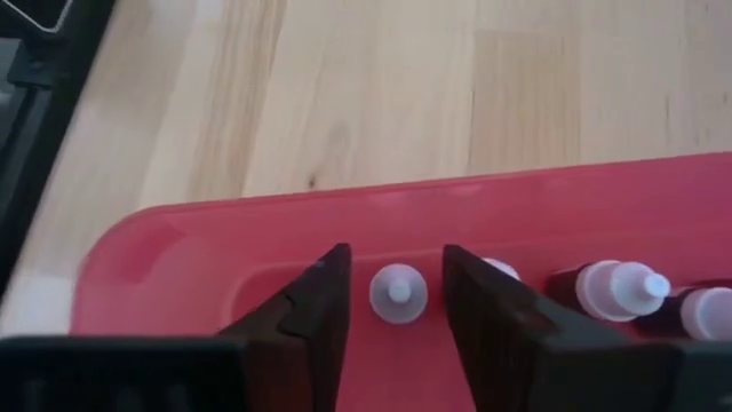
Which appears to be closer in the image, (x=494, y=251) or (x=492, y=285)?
(x=492, y=285)

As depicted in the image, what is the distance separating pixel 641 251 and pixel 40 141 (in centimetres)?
26.3

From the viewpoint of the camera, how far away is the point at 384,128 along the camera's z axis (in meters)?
0.164

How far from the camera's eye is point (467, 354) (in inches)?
3.39

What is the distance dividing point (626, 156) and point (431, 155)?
8.1cm

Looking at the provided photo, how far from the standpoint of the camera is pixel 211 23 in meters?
0.187

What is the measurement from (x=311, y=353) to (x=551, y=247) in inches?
4.57

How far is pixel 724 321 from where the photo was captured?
10.1 cm

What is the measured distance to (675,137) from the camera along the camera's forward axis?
154 mm

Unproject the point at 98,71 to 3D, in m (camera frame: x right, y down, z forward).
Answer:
(-0.133, -0.067, 0.184)

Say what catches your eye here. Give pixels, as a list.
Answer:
- small white-capped bottle (398, 291)

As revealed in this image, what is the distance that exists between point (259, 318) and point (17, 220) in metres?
0.168

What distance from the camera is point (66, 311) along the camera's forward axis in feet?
0.498

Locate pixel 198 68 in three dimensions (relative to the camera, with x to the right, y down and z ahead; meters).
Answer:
(-0.081, -0.067, 0.180)

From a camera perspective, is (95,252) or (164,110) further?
(164,110)

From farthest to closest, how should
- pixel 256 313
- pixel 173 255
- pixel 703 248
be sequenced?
pixel 703 248 > pixel 173 255 > pixel 256 313

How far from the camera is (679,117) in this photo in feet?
0.513

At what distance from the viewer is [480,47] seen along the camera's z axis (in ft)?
0.564
